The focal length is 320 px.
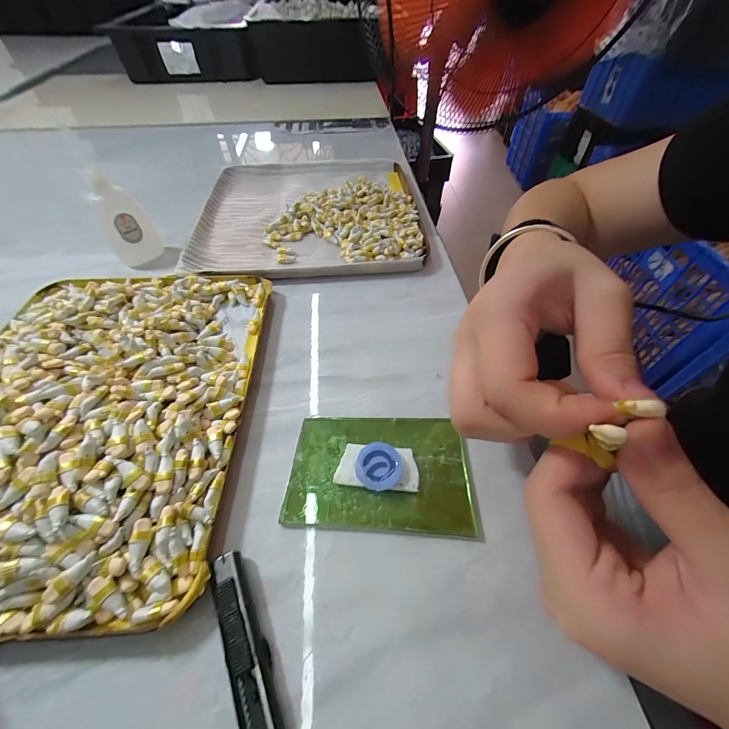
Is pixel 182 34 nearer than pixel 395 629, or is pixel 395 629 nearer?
pixel 395 629

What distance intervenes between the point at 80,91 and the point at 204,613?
1.106 meters

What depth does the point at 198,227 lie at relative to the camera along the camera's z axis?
34.1 cm

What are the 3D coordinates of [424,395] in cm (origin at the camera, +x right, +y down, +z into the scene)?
(4.2, 2.2, 22.4)

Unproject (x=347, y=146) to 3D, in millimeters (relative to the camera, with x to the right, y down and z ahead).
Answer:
(-28, -361, 530)

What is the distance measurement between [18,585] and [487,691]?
212 millimetres

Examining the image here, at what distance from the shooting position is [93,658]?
5.57 inches

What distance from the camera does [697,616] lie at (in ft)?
0.316

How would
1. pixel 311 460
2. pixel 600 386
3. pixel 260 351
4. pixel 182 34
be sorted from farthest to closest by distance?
pixel 182 34 > pixel 260 351 > pixel 311 460 > pixel 600 386

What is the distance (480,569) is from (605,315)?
133mm

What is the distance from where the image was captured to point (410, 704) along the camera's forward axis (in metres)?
0.133

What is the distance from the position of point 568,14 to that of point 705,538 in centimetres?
89.3

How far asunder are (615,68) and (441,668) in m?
2.075

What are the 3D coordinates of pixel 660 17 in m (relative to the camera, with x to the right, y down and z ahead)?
(1.062, -1.246, 1.149)

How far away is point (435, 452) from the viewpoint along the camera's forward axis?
0.642ft

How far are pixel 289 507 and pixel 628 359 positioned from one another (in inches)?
6.84

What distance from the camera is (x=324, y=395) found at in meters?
0.224

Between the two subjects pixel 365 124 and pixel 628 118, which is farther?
pixel 628 118

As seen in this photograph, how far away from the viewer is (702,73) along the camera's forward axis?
4.287 ft

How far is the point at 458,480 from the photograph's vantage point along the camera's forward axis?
0.608ft

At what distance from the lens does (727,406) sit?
11.89 inches

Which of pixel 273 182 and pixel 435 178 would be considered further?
pixel 435 178

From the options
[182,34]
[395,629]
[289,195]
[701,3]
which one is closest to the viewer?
[395,629]
